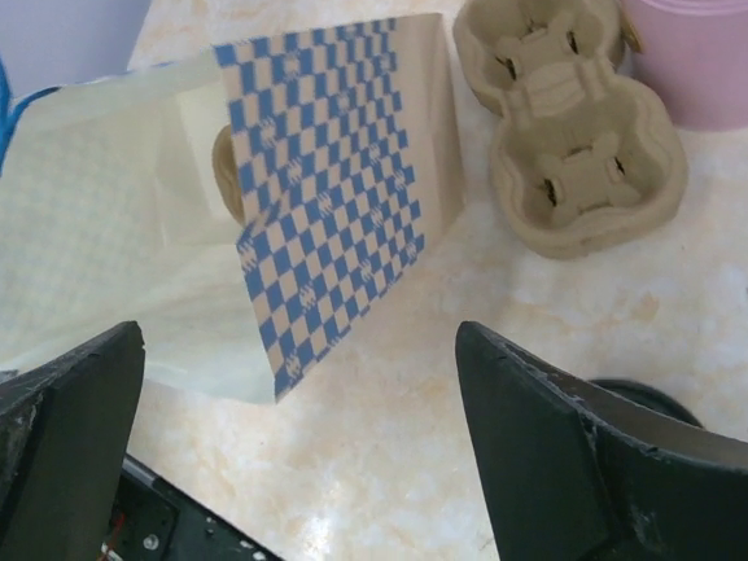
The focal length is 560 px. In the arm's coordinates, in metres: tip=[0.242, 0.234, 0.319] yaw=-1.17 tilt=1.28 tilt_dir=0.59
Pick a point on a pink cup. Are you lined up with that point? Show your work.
Pink cup: pixel (735, 36)
Going straight down, the gripper lands at: (538, 412)
Gap right in the image ≈ 0.143 m
Gap up in the image ≈ 0.171 m
Image right, in the arm's axes = (cos(yaw), sin(yaw)) = (cos(-1.17), sin(-1.17)) = (0.390, -0.921)
Image up, in the arm's axes = (-sin(yaw), cos(yaw)) = (0.921, 0.390)
Move = gap right × image right + gap up × image up = 0.143 × (0.390, -0.921) + 0.171 × (0.921, 0.390) = (0.213, -0.065) m
New position = tip + move = (0.242, 0.234) + (0.213, -0.065) = (0.455, 0.169) m
Distance to move = √(0.213² + (-0.065)²) = 0.223 m
Lined up (within 0.02 m)? 0.223 ≥ 0.02, so no
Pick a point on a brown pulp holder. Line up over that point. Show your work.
Brown pulp holder: pixel (586, 153)
Going straight down, the gripper lands at: (538, 412)
Gap right in the image ≈ 0.062 m
Gap up in the image ≈ 0.167 m
Image right, in the arm's axes = (cos(yaw), sin(yaw)) = (cos(-1.17), sin(-1.17)) = (0.390, -0.921)
Image up, in the arm's axes = (-sin(yaw), cos(yaw)) = (0.921, 0.390)
Move = gap right × image right + gap up × image up = 0.062 × (0.390, -0.921) + 0.167 × (0.921, 0.390) = (0.178, 0.008) m
New position = tip + move = (0.242, 0.234) + (0.178, 0.008) = (0.420, 0.242) m
Distance to move = √(0.178² + 0.008²) = 0.178 m
Already lined up (within 0.02 m)? 0.178 ≥ 0.02, so no
